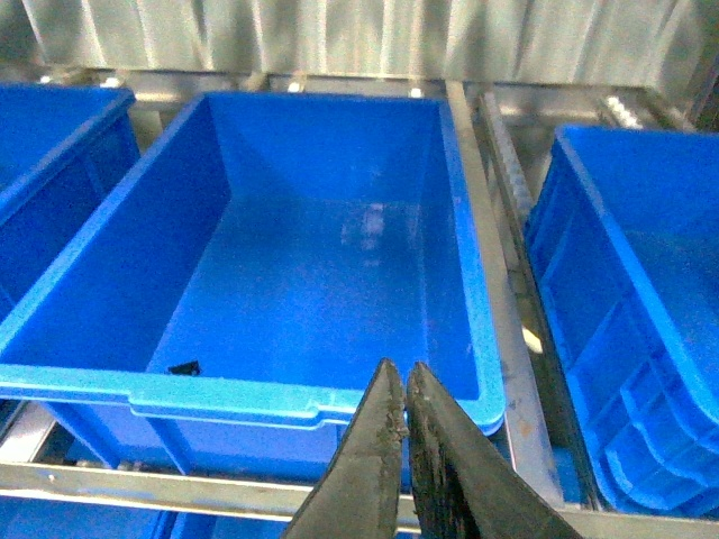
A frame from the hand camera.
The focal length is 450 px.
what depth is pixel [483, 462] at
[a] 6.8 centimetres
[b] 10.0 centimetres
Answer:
[a]
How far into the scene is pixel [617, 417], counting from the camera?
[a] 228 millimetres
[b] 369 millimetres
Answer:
[b]
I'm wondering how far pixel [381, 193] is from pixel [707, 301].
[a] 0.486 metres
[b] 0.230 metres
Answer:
[a]
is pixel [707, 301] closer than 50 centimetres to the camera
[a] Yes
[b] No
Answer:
[b]
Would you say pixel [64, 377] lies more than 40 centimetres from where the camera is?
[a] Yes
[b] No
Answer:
[b]
